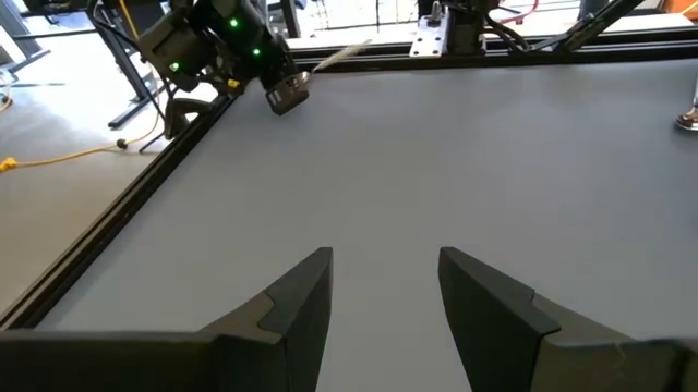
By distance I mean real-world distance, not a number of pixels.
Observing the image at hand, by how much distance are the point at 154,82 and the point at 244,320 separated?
129.38 inches

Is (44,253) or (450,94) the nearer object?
(450,94)

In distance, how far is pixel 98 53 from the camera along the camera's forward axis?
3.518 m

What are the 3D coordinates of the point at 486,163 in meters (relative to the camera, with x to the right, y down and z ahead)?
(0.146, -0.039, 0.382)

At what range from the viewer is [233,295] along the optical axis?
0.999ft

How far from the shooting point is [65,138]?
2432 millimetres

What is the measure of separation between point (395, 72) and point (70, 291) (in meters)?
0.503

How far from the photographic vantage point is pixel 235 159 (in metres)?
0.453

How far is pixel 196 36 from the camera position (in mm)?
397

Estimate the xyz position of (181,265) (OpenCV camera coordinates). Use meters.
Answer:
(-0.164, 0.063, 0.337)

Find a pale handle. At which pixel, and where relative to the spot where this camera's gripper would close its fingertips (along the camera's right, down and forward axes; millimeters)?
(343, 53), offset (-26, -272, 502)

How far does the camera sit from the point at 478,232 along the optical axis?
1.043 feet

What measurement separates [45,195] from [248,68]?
2209mm

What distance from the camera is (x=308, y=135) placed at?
1.541ft

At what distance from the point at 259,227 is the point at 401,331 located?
179 millimetres

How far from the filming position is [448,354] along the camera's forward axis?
0.805ft

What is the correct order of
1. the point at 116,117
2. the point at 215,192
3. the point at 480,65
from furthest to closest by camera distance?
the point at 116,117 > the point at 480,65 > the point at 215,192
